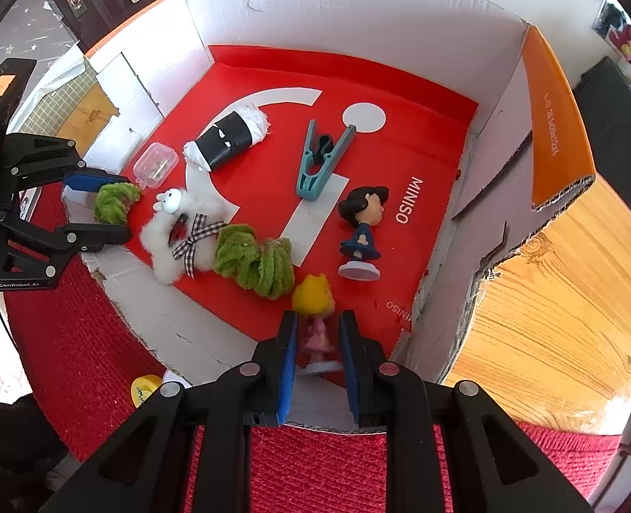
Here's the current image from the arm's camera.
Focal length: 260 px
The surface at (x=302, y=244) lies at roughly 150 mm from the camera.
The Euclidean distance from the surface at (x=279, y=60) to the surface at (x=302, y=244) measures 171 mm.
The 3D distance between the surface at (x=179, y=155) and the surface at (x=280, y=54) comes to 123 mm.
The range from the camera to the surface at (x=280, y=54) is 177 mm.
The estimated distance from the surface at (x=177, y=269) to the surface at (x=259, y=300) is 53 mm.
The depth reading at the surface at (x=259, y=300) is 140 mm.
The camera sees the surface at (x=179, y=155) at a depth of 181 mm.
